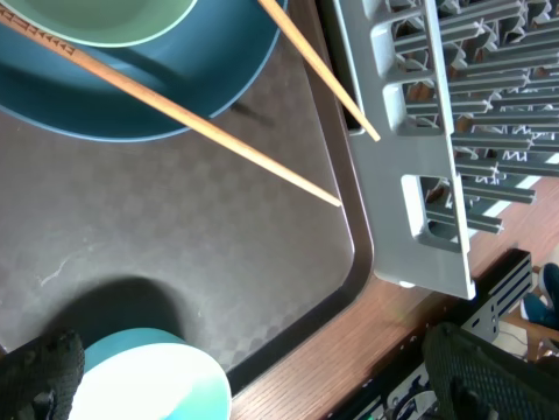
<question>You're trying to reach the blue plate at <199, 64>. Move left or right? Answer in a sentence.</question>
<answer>It's left for the blue plate at <199, 64>.</answer>
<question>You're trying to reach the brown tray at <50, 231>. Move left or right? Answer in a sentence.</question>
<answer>It's left for the brown tray.</answer>
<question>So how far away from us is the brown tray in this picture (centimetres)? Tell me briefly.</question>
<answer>23.1 cm.</answer>
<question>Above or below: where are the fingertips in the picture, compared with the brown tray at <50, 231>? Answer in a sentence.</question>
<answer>In the picture, the fingertips are below the brown tray at <50, 231>.</answer>
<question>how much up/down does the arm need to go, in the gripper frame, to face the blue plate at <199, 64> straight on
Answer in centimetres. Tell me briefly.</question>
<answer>5.0 cm up in the wrist view.</answer>
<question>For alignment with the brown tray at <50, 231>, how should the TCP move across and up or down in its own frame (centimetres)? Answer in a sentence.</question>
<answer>In gripper coordinates, pointing the fingers straight at the brown tray at <50, 231> calls for a shift of 12.2 cm left and 4.1 cm down.</answer>
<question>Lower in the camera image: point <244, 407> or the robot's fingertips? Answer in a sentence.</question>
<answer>Point <244, 407> is lower in the camera image.</answer>
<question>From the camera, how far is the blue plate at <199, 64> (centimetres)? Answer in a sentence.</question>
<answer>The blue plate at <199, 64> sits about 23.6 cm away.</answer>
